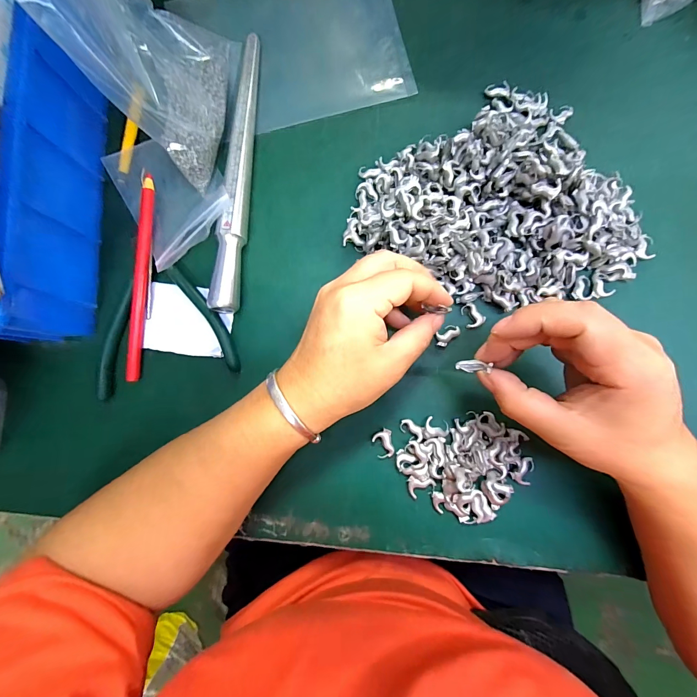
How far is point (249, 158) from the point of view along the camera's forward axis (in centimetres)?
28.7

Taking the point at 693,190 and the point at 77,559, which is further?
the point at 693,190

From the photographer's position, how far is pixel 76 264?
0.265 metres

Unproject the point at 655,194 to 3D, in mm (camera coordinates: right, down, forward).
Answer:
(240, -121, 265)

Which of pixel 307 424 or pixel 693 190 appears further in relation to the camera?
pixel 693 190

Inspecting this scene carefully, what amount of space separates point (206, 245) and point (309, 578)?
324mm

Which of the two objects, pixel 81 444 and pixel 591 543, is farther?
pixel 81 444

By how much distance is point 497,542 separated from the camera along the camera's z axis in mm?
248

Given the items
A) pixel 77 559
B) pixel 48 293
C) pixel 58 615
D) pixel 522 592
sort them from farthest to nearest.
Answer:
pixel 522 592 → pixel 48 293 → pixel 77 559 → pixel 58 615

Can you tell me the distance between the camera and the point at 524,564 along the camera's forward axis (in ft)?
0.802

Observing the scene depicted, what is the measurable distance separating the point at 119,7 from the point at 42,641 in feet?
1.318

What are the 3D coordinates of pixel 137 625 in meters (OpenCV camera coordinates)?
(-0.118, 0.154, 0.189)

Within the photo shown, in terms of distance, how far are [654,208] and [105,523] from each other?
0.438 meters

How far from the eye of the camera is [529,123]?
274 mm

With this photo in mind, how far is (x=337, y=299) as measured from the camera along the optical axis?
0.187m

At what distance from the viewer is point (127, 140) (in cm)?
29.3

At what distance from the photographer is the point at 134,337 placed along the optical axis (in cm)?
27.2

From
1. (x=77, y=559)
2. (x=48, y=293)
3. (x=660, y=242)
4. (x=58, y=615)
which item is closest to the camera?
(x=58, y=615)

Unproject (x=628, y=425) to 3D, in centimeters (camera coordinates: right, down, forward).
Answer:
(13.4, 3.7, 16.2)

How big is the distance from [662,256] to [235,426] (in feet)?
1.109

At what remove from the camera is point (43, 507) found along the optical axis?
0.264 meters

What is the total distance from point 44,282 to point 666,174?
0.473 metres

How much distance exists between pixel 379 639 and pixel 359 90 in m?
0.410
